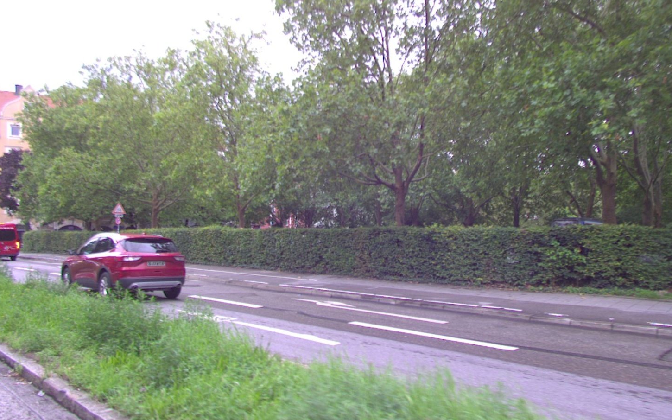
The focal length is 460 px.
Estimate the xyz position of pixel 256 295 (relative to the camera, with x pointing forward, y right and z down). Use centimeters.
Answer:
(1355, -229, 245)

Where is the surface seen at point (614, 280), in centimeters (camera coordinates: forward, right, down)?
(1184, 739, 180)

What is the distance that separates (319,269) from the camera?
724 inches

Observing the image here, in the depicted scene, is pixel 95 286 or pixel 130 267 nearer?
pixel 130 267

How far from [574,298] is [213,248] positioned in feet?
58.1

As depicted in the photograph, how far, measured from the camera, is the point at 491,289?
13.5 m

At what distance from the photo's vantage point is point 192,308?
420 inches

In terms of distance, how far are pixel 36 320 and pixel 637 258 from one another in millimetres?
13029

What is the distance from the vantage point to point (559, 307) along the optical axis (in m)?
10.0

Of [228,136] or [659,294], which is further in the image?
[228,136]

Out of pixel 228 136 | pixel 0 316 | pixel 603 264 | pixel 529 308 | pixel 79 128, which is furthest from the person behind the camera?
pixel 79 128

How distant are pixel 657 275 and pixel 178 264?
11.9 metres

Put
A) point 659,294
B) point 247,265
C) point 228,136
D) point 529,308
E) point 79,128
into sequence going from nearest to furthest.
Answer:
point 529,308
point 659,294
point 247,265
point 228,136
point 79,128

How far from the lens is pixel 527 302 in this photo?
1103 centimetres

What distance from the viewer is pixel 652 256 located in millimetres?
11403

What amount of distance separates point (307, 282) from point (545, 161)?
19.2 meters

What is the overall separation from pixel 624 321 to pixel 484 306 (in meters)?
2.80

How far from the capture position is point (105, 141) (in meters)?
37.4

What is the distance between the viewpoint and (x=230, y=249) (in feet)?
74.9

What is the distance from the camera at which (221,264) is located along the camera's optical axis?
76.7 ft

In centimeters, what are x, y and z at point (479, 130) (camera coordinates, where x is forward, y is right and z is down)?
(1660, 518, -277)

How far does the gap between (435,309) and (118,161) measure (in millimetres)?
30250

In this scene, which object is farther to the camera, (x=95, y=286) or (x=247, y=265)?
(x=247, y=265)
